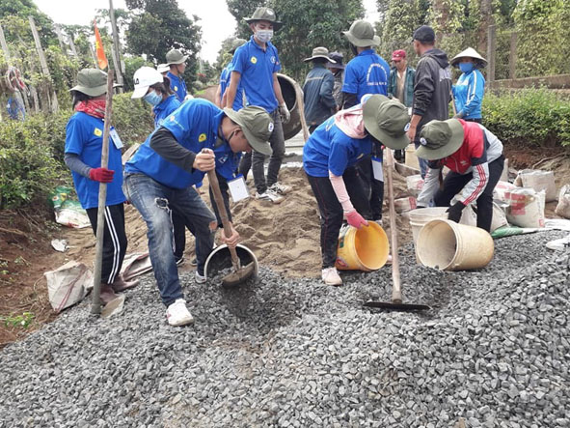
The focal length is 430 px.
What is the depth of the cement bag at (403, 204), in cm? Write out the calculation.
Edges: (394, 206), (416, 202)
True size: about 25.5 cm
Size in pixels = sqrt((416 - 394)^2 + (206 - 202)^2) = 22 px
Distance = focal length * true size / size in pixels = 430 * 25.5 / 22 = 498.4 cm
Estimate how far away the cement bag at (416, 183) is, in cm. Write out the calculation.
Edges: (415, 174), (415, 195)
True size: about 26.5 cm
Size in pixels = 195 - 174 = 21 px
Distance = focal length * true size / size in pixels = 430 * 26.5 / 21 = 542.6 cm
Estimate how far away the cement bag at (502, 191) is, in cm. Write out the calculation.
Edges: (508, 182), (498, 200)
True size: about 22.4 cm
Size in pixels = sqrt((508 - 498)^2 + (200 - 182)^2) = 21 px
Distance = focal length * true size / size in pixels = 430 * 22.4 / 21 = 458.7 cm
